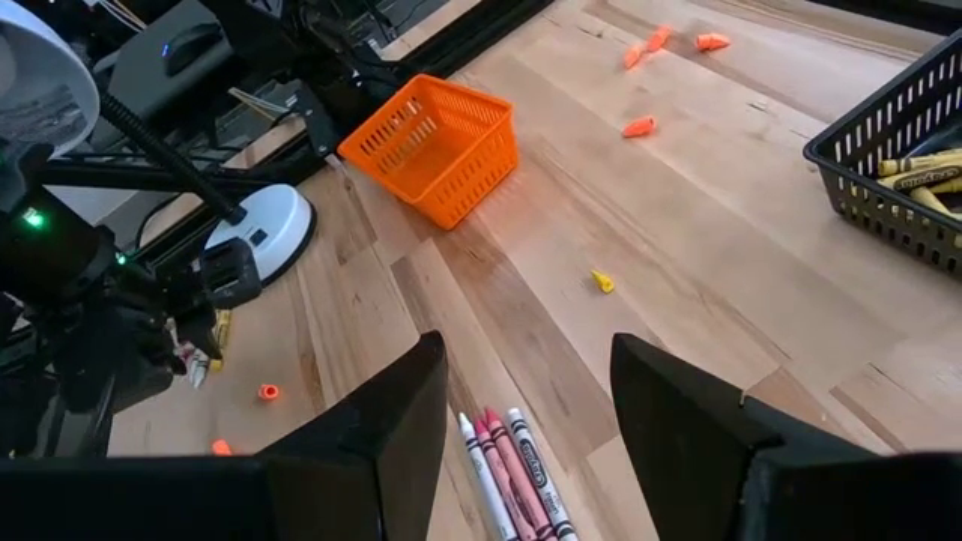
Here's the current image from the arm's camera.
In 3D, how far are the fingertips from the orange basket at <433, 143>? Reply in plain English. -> About 41.9 cm from the orange basket at <433, 143>.
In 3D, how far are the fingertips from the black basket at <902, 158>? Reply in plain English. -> About 27.9 cm from the black basket at <902, 158>.
